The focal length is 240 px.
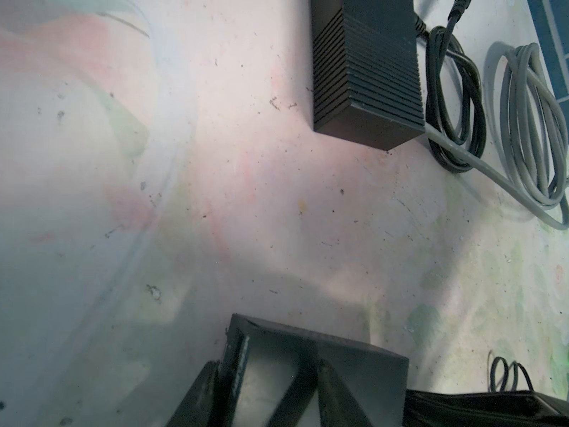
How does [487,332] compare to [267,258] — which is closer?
[267,258]

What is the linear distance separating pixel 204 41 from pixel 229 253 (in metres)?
0.098

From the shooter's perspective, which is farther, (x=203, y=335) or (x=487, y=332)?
(x=487, y=332)

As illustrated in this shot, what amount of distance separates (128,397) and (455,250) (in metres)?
0.255

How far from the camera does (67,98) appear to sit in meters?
0.088

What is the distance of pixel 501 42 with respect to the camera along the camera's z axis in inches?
13.14

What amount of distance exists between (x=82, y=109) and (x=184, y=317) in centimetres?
8.8

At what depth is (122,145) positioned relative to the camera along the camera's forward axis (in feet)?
0.314

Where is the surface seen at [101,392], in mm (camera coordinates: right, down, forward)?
(-68, 62, 79)

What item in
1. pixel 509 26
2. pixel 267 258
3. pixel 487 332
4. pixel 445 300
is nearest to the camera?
pixel 267 258

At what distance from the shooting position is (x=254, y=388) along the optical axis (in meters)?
0.080

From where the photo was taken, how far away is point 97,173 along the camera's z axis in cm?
8.9

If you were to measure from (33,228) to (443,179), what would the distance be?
0.902 ft

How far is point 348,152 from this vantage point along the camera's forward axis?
0.166 m

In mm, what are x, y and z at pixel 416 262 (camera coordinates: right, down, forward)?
(102, 36, 191)

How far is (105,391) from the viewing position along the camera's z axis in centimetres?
8.0

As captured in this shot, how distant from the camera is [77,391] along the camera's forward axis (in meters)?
0.076
